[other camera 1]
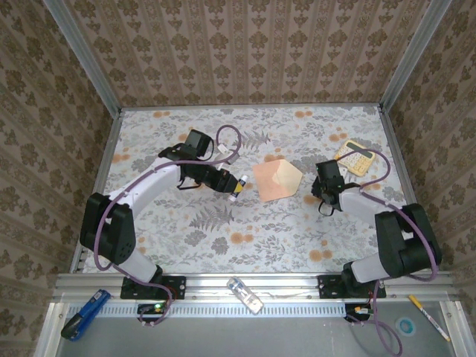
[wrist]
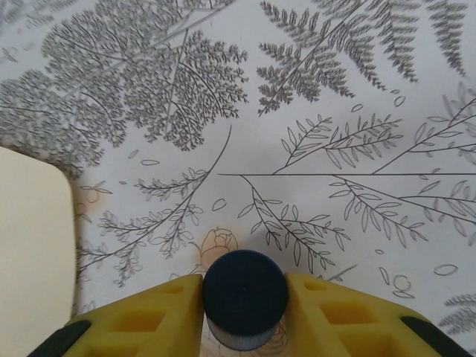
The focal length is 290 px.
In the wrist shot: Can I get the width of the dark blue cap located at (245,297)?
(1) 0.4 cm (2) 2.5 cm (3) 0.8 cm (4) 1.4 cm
(2) 2.5 cm

